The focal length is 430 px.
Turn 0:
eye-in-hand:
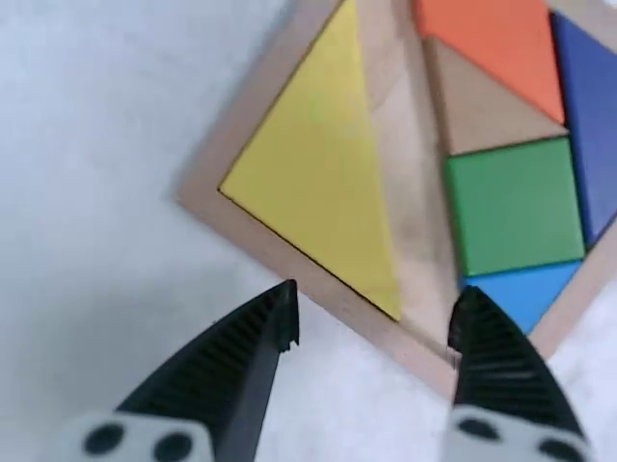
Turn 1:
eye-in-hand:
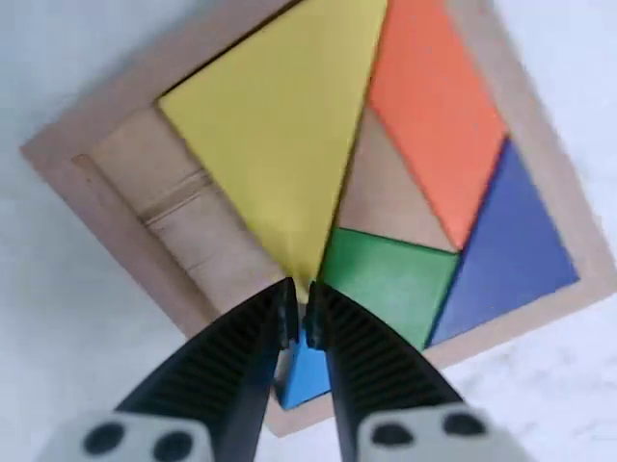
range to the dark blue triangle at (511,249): 137 mm
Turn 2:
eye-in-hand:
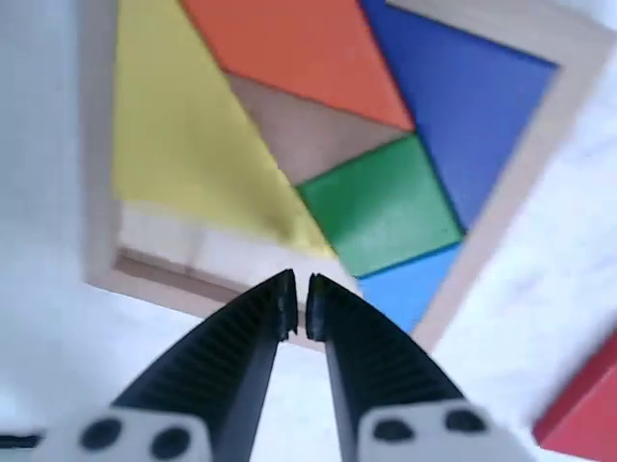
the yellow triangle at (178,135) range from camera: 130 mm
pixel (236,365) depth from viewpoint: 93 mm
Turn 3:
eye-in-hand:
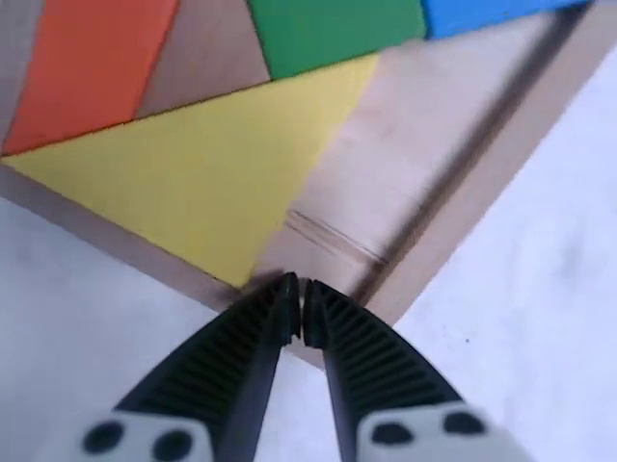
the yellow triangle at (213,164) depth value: 124 mm
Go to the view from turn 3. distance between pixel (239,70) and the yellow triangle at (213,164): 26 mm
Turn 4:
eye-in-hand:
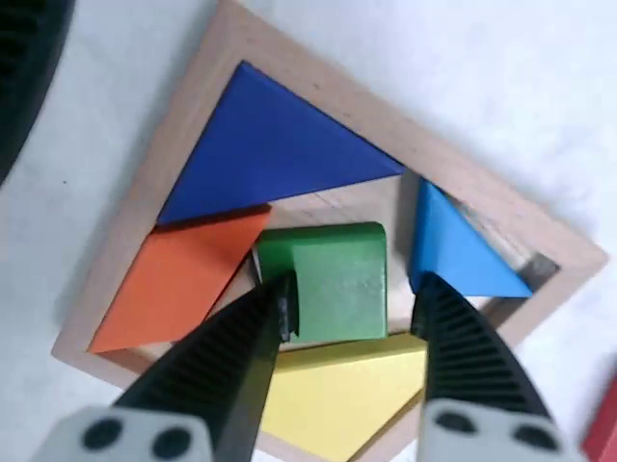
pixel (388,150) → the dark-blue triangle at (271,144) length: 30 mm
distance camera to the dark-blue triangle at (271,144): 113 mm
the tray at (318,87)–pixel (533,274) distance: 85 mm
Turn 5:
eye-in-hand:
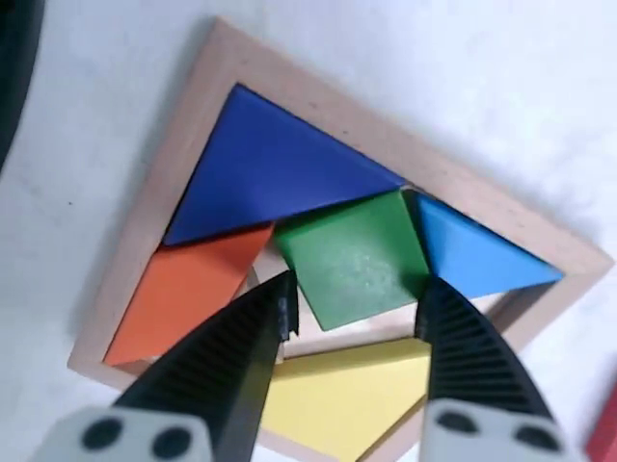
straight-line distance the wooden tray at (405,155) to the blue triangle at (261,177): 38 mm
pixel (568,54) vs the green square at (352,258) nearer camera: pixel (568,54)
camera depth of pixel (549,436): 73 mm
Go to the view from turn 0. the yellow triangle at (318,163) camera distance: 142 mm
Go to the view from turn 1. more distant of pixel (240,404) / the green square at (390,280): the green square at (390,280)
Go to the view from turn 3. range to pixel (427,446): 70 mm
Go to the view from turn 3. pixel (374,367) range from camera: 93 mm
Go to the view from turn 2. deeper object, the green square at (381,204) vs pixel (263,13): the green square at (381,204)
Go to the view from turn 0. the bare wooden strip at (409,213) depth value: 144 mm
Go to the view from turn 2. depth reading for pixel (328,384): 177 mm
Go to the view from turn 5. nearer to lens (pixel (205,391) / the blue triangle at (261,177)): pixel (205,391)
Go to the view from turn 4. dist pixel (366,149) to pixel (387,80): 19 mm
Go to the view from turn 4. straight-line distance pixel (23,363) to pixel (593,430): 207 mm
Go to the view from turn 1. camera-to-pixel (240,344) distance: 101 mm
